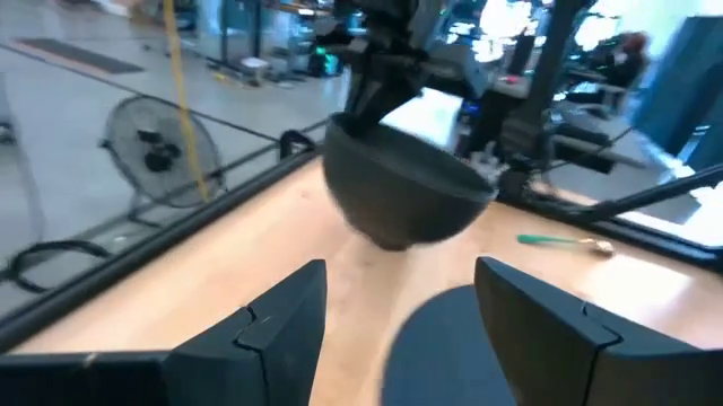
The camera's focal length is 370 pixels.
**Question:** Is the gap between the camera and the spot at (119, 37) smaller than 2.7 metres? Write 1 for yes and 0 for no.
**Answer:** 0

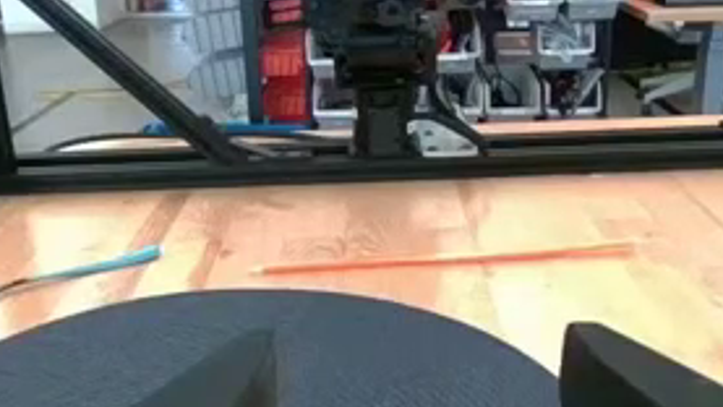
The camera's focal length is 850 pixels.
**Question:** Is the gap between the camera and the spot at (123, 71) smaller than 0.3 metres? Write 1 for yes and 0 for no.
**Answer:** 0

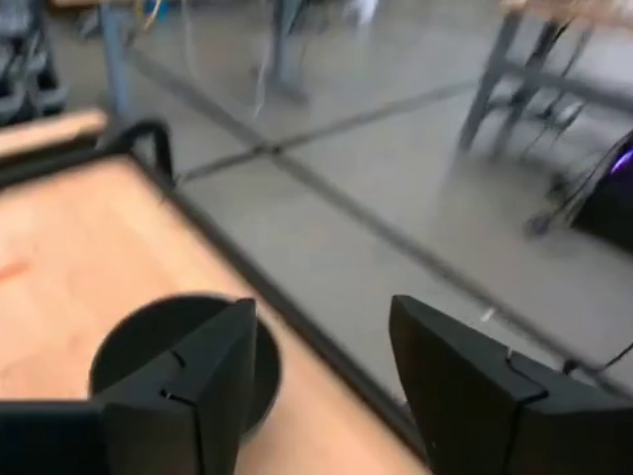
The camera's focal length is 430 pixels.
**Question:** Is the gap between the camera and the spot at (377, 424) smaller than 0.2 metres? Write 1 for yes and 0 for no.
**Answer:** 0

